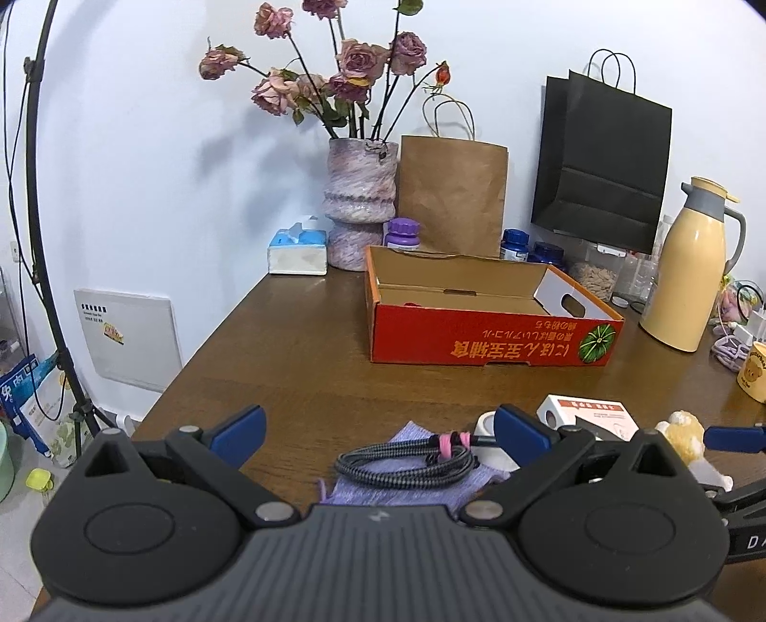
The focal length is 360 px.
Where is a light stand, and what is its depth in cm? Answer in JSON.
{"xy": [84, 411], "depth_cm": 54.8}
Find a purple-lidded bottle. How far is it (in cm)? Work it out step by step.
Location: (402, 229)
Endpoints: (388, 231), (417, 236)
Apparent span = √((417 - 388)² + (236 - 231)²) = 29 px
Physical span ≈ 5.1 cm
Depth = focal length × physical span / apparent span = 360 × 5.1 / 29 = 63.3 cm
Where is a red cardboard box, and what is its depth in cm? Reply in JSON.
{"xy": [443, 296], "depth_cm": 57.0}
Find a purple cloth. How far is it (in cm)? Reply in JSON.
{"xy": [479, 473], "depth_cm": 21.4}
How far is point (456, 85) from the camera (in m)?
0.585
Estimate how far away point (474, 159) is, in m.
0.585
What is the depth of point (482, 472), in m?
0.219
